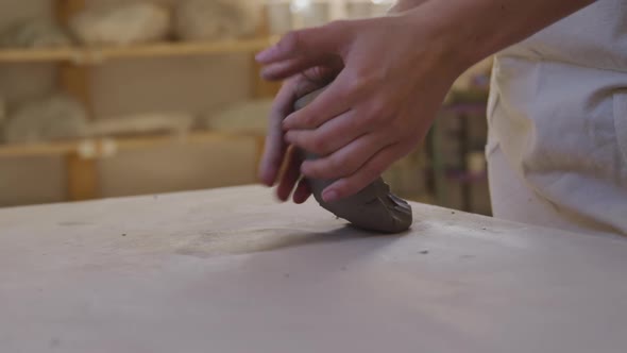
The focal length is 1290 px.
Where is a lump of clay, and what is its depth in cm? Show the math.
Pixel: (363, 201)
Endpoints: (294, 107), (399, 232)
Size in pixels = √((399 - 294)² + (232 - 107)²) = 163 px
Physical size ≈ 12.5 cm
Distance from the camera = focal length · physical size / size in pixels = 1290 · 12.5 / 163 = 98.9 cm
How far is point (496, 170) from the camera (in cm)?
118.3
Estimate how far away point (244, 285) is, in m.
0.848
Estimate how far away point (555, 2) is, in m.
0.874
